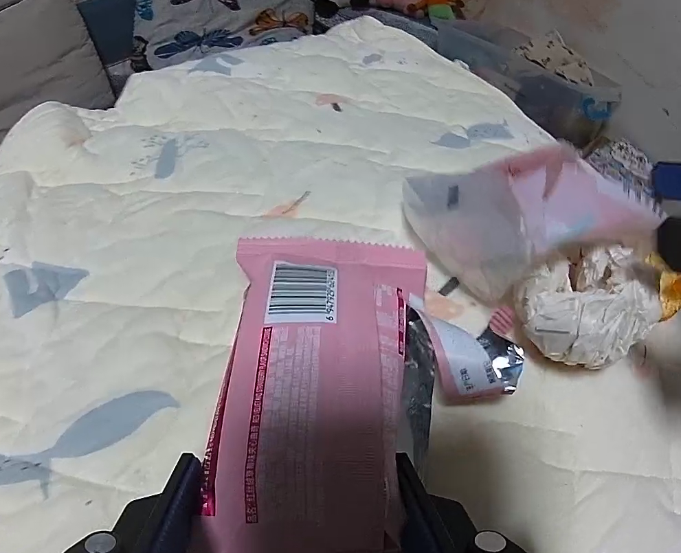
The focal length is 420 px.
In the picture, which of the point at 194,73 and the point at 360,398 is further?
the point at 194,73

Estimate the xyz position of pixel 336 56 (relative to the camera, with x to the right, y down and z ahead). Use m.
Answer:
(0.002, -0.216, 0.374)

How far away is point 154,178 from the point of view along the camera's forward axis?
0.753ft

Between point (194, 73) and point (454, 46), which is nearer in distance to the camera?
point (194, 73)

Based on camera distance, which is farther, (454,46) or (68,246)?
(454,46)

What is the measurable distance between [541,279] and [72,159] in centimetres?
28.6

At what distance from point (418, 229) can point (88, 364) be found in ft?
0.504

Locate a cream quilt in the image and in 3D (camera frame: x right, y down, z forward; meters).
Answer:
[169, 328], at (-0.068, 0.019, 0.158)

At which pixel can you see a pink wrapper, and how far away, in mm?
(319, 410), 107 mm

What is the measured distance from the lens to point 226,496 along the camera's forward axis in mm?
92

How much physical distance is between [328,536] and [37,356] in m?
0.141

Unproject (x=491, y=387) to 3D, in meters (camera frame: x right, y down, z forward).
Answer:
(0.055, 0.037, 0.141)

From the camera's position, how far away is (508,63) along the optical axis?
0.809 metres

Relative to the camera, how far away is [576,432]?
14.1cm

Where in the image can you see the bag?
[519, 218]

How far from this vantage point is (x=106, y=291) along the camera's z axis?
16.9cm

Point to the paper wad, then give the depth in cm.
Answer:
(580, 308), 12.7 cm

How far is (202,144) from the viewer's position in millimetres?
257

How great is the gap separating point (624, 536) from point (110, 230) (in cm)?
27.3

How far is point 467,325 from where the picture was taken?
172mm

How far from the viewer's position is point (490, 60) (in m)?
0.848
